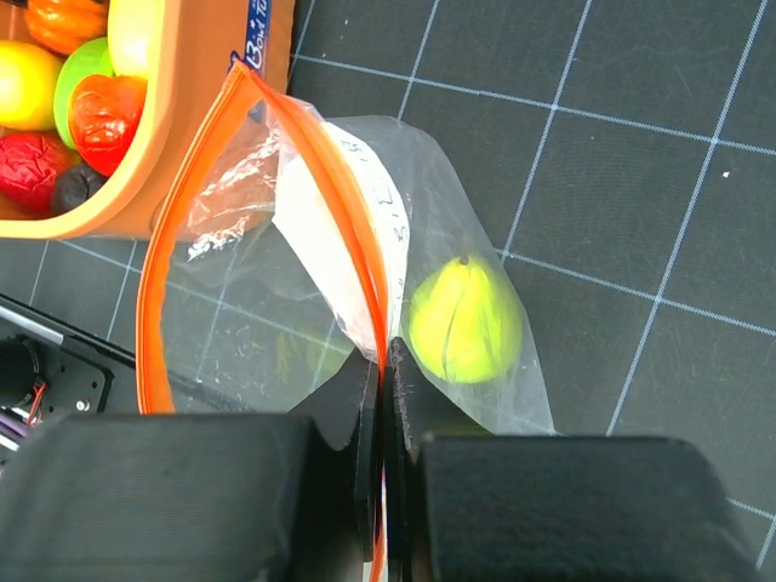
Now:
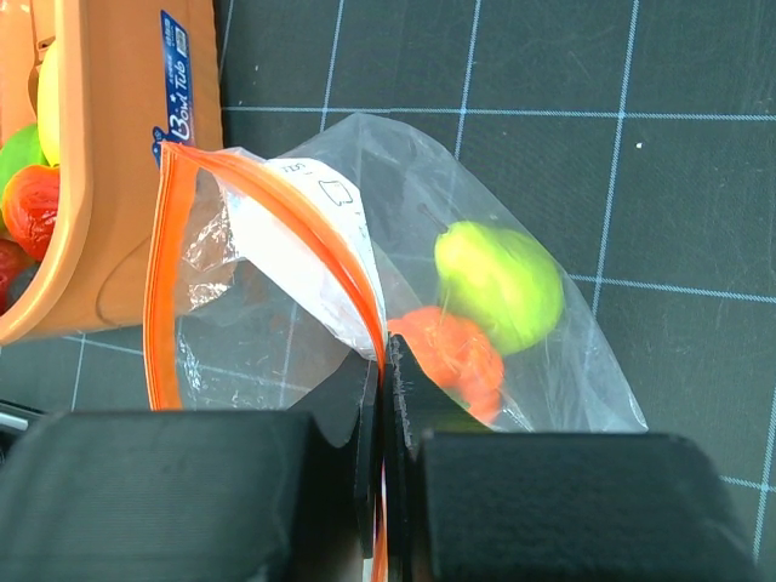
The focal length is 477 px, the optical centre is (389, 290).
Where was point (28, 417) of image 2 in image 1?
[64, 333]
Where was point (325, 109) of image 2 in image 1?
[412, 79]
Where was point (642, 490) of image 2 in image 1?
on the gripper
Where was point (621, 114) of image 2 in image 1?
[714, 140]
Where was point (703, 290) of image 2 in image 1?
[759, 327]
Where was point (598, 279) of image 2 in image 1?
[657, 298]
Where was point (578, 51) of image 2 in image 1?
[685, 67]
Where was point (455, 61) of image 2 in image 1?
[555, 53]
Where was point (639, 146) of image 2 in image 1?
[726, 175]
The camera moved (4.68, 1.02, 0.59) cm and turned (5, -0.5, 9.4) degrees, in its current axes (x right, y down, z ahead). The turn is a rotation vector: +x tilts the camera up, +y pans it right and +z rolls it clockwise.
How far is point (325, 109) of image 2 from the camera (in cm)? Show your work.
In image 1: (412, 79)
Lens distortion: small
Without the rotation = (412, 79) rotated by (-5, 0.5, -9.4) degrees = (385, 126)
Shift in x = 385 − 325 = 60 px
Pixels from centre = 385 − 389 = -4 px
Depth = (focal length × move right − pixels from centre × move ahead) / shift = (477 × 4.68 − (-4) × 0.59) / 60 = (2232.36 − (-2.36)) / 60 = 2234.72 / 60 = 37.2 cm
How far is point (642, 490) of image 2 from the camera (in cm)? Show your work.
In image 1: it moves with the camera, so can't triangulate
Estimated depth ≈ 3.2 cm
